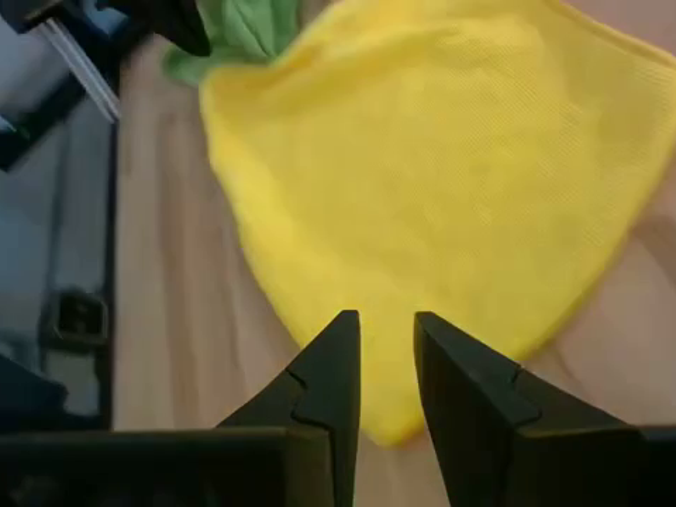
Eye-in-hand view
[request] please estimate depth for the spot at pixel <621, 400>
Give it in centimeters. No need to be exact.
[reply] It's roughly 19 centimeters from the lens.
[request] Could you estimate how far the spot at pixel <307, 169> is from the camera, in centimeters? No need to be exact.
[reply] 36 centimeters or so.
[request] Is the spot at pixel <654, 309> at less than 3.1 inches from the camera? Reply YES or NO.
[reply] NO.
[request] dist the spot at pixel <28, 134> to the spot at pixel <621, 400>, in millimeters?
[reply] I'd say 842 millimeters.
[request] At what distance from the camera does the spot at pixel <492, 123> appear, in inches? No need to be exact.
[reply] Roughly 11 inches from the viewpoint.
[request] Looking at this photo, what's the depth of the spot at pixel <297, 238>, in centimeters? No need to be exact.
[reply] Maybe 33 centimeters.
